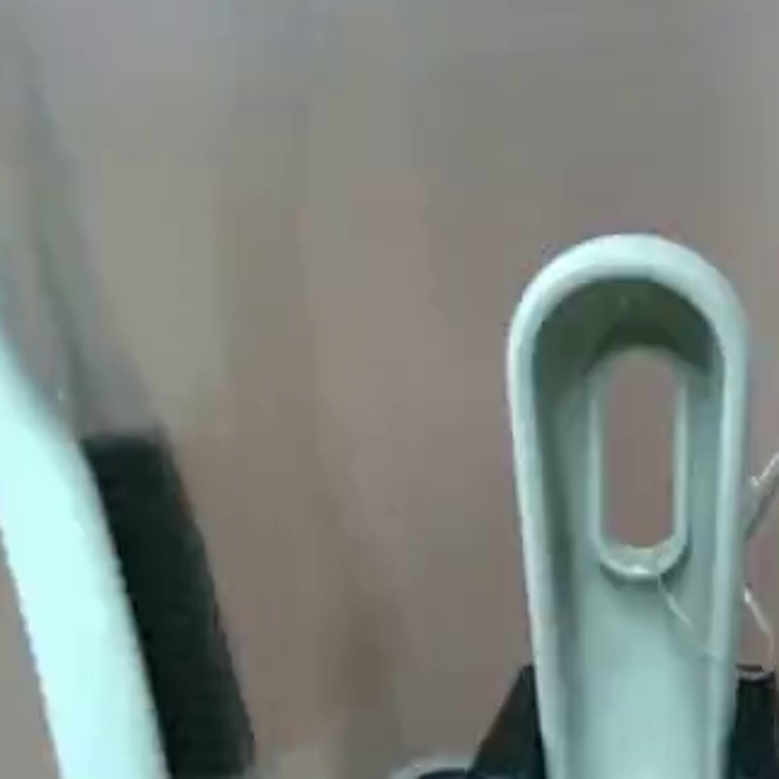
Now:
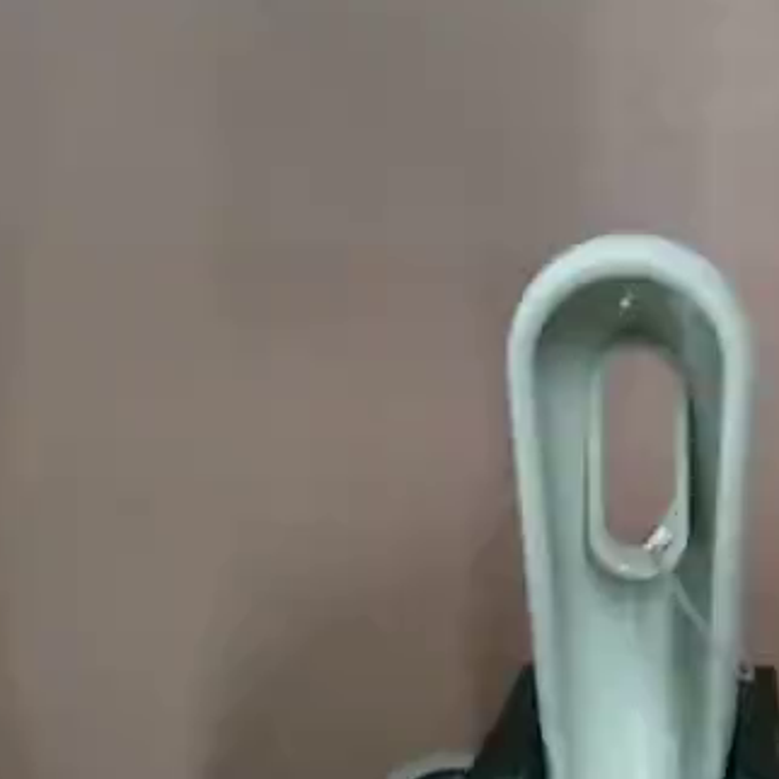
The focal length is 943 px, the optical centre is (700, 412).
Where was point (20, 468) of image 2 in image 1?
[296, 255]
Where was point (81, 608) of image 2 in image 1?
[342, 349]
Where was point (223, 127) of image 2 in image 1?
out of view
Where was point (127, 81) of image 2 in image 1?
out of view
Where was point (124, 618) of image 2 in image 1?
[370, 353]
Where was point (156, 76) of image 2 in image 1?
out of view
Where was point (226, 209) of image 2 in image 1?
[409, 50]
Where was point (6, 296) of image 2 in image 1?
[276, 137]
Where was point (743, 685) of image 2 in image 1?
on the gripper
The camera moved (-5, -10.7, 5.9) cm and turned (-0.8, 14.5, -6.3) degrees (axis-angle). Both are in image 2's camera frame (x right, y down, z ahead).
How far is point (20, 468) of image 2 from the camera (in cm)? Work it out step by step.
Same point in image 1: (296, 255)
Lens distortion: too large to triangulate
Depth: about 26.4 cm
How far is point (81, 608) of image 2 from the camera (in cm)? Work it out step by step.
Same point in image 1: (342, 349)
Lens distortion: too large to triangulate
Depth: about 26.6 cm
